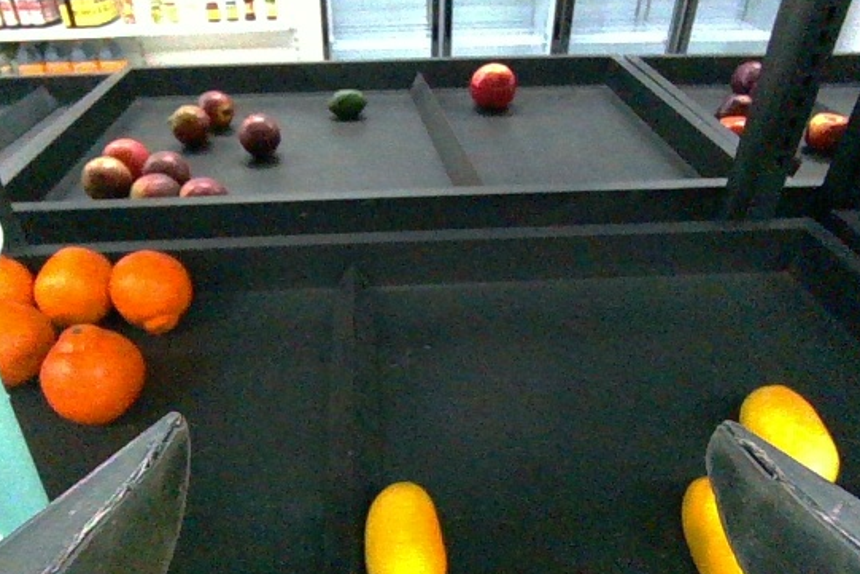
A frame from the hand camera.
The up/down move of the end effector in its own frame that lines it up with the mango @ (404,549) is 0.327 meters down.
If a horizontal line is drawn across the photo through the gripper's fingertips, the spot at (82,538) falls below it.
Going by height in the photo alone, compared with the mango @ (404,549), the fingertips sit higher.
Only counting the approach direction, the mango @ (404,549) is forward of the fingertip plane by 0.237 meters.
